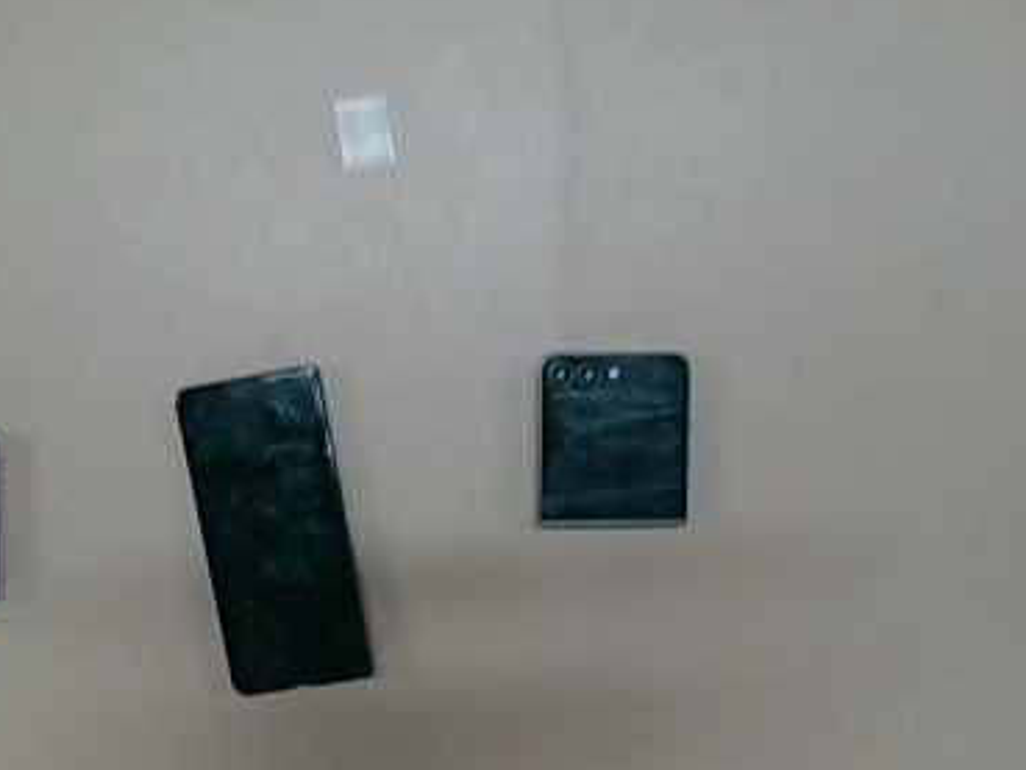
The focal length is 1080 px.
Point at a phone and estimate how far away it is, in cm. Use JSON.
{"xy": [257, 440], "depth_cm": 52.1}
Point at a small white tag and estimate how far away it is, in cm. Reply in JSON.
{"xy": [362, 120], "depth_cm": 49.7}
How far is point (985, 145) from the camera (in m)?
0.490
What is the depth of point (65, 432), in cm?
53.1
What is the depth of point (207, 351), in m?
0.521
